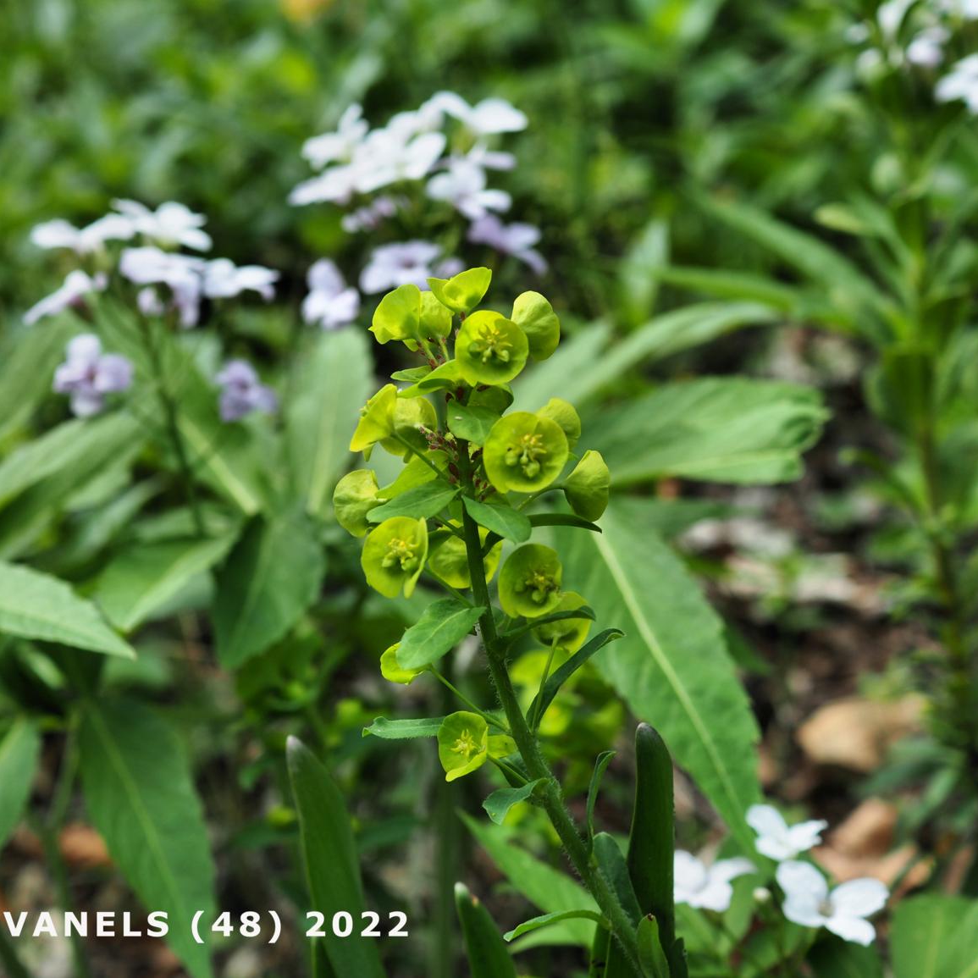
Do you know how wide the green leaf @ 670,656 is? Measure in centimeters.
3.1 centimetres

Which one is physically bigger: the green flower cluster @ 470,484, or the white flower @ 833,903?
The green flower cluster

Quick one: the white flower @ 833,903 or the cluster of white flowers @ 409,173, which is farther out from the camera?
The cluster of white flowers

